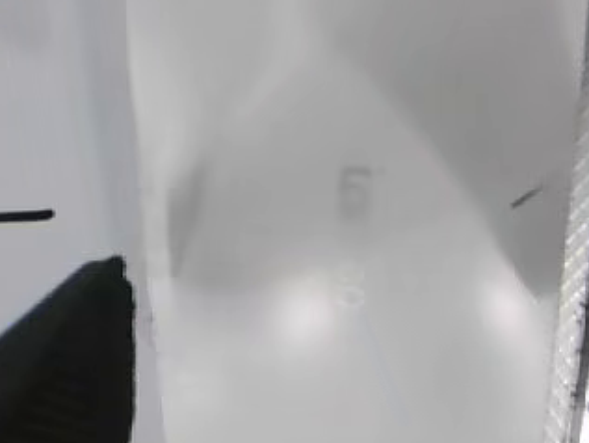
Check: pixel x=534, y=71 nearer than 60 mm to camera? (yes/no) No.
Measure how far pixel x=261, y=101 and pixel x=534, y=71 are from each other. Around 38 mm.
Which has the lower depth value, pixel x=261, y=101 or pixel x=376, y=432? Pixel x=261, y=101.
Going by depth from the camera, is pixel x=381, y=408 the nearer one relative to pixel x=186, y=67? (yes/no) No.
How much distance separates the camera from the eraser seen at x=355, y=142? Around 129 mm.
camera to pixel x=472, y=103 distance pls Around 124 mm.
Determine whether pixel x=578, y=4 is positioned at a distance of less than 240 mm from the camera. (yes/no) Yes.
